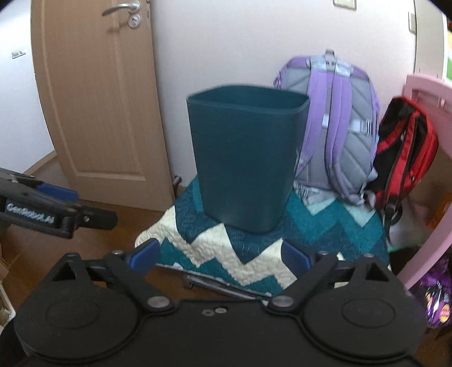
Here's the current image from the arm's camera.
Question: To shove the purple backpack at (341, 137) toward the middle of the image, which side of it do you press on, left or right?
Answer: right

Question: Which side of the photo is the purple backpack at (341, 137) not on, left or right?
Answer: left

